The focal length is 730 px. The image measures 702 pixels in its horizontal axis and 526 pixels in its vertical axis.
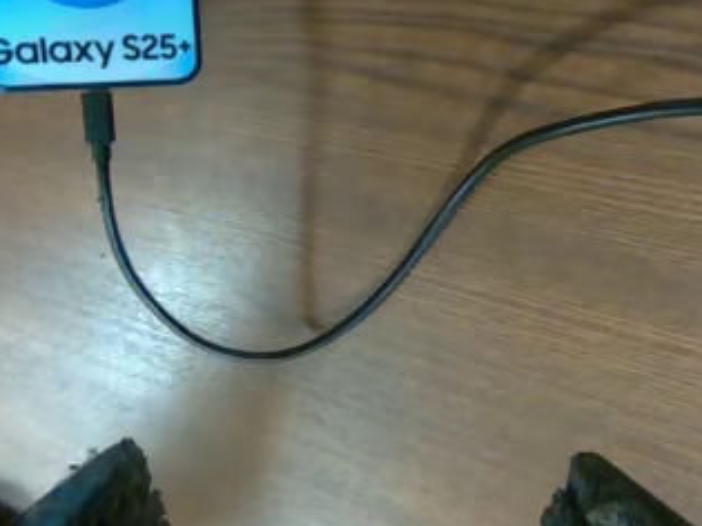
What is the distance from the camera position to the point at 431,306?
0.280 m

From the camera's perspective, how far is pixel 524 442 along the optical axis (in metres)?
0.275

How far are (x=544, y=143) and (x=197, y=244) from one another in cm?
17.1

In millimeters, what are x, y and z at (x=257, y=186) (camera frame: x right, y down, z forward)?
(-40, -33, 309)

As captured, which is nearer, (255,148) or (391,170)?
(391,170)

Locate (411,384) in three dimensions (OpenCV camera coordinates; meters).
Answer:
(0.024, 0.049, 0.295)

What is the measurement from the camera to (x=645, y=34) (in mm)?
212

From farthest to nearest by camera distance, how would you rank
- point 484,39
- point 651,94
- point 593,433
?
point 593,433 → point 484,39 → point 651,94

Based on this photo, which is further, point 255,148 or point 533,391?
point 255,148

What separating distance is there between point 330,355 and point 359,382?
1.7cm

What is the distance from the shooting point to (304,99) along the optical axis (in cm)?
28.4

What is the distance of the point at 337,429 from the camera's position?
12.74 inches

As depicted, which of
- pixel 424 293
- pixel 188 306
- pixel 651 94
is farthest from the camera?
pixel 188 306

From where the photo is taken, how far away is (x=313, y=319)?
0.313m

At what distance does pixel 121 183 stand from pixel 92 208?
0.094ft

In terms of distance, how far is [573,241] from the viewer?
0.796ft

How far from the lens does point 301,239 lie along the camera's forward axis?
0.304 m

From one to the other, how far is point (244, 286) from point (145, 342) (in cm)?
8.0

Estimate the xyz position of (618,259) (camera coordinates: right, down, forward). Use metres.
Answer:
(0.088, -0.001, 0.237)

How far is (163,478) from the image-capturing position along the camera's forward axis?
40.1 cm

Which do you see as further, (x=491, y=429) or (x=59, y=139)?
(x=59, y=139)

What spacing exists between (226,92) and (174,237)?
7.8cm

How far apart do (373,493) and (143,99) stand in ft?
0.673
